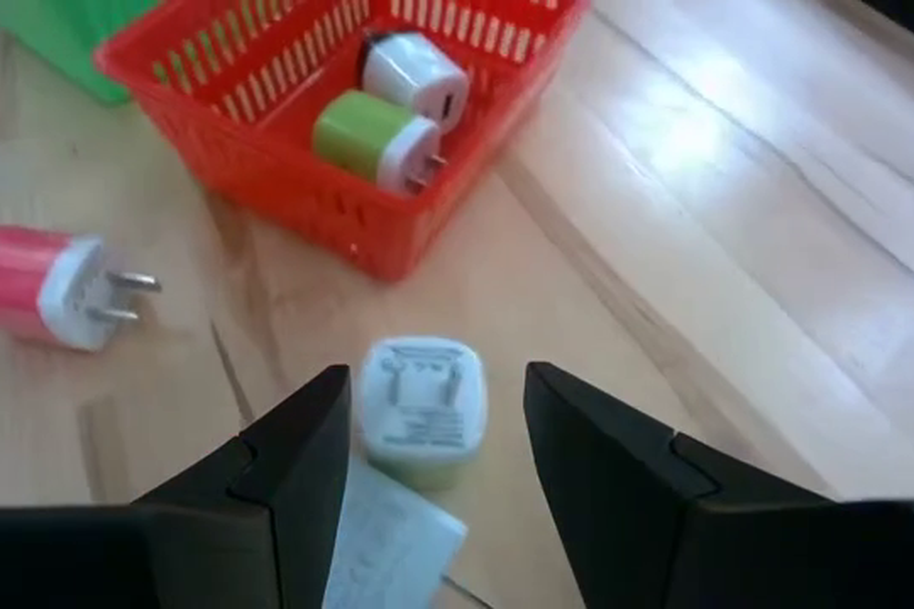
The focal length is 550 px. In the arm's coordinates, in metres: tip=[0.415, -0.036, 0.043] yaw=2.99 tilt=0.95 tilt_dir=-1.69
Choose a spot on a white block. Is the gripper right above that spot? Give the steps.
White block: pixel (393, 533)
Going straight down, the gripper lands at: (449, 440)
Gap right in the image: about -0.013 m
Gap up in the image: about -0.019 m
Image right, in the arm's axes = (cos(yaw), sin(yaw)) = (cos(2.99), sin(2.99)) = (-0.989, 0.151)
Image up, in the arm's axes = (-sin(yaw), cos(yaw)) = (-0.151, -0.989)
Move = gap right * image right + gap up * image up = -0.013 * (-0.989, 0.151) + (-0.019) * (-0.151, -0.989) = (0.016, 0.017) m
Goal = tip + move = (0.415, -0.036) + (0.016, 0.017) = (0.431, -0.019) m
Distance to move = sqrt(0.016^2 + 0.017^2) = 0.023 m
Lined up (within 0.02 m)? 0.023 >= 0.02, so no
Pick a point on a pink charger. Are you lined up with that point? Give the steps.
Pink charger: pixel (38, 283)
Going straight down, the gripper lands at: (449, 440)
Gap right in the image: about -0.112 m
Gap up in the image: about 0.043 m
Image right, in the arm's axes = (cos(yaw), sin(yaw)) = (cos(2.99), sin(2.99)) = (-0.989, 0.151)
Image up, in the arm's axes = (-sin(yaw), cos(yaw)) = (-0.151, -0.989)
Move = gap right * image right + gap up * image up = -0.112 * (-0.989, 0.151) + 0.043 * (-0.151, -0.989) = (0.104, -0.059) m
Goal = tip + move = (0.415, -0.036) + (0.104, -0.059) = (0.519, -0.095) m
Distance to move = sqrt(0.104^2 + (-0.059)^2) = 0.120 m
Lined up (within 0.02 m)? 0.120 >= 0.02, so no
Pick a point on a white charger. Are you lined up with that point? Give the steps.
White charger: pixel (413, 71)
Going straight down, the gripper lands at: (449, 440)
Gap right in the image: about -0.008 m
Gap up in the image: about 0.131 m
Image right, in the arm's axes = (cos(yaw), sin(yaw)) = (cos(2.99), sin(2.99)) = (-0.989, 0.151)
Image up, in the arm's axes = (-sin(yaw), cos(yaw)) = (-0.151, -0.989)
Move = gap right * image right + gap up * image up = -0.008 * (-0.989, 0.151) + 0.131 * (-0.151, -0.989) = (-0.012, -0.131) m
Goal = tip + move = (0.415, -0.036) + (-0.012, -0.131) = (0.403, -0.167) m
Distance to move = sqrt((-0.012)^2 + (-0.131)^2) = 0.132 m
Lined up (within 0.02 m)? 0.132 >= 0.02, so no
